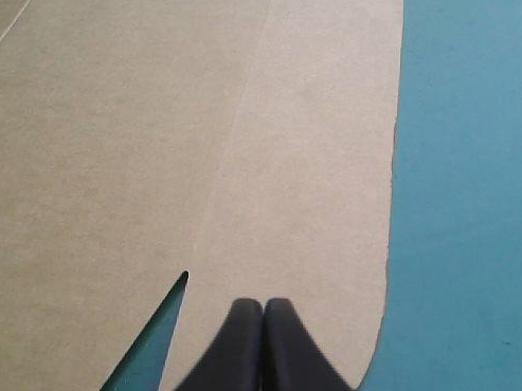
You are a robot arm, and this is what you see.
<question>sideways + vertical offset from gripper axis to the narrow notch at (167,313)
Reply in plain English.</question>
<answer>The sideways and vertical offset from the gripper's axis to the narrow notch at (167,313) is 0.044 metres to the left and 0.067 metres down.</answer>
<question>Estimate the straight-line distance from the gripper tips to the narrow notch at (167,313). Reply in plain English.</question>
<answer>The narrow notch at (167,313) is located 0.137 metres from the end effector's fingertips.</answer>
